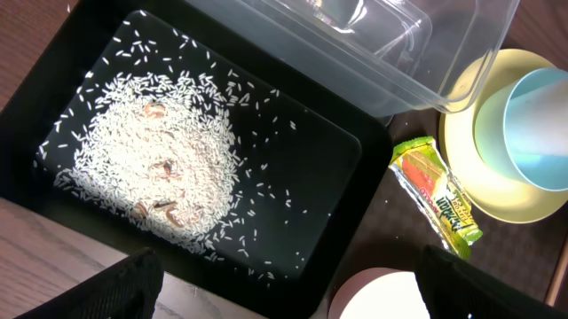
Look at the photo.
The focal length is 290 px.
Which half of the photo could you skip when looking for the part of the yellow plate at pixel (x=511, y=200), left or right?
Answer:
left
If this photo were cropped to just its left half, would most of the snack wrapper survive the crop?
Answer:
no
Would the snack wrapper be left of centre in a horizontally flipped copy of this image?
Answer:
yes
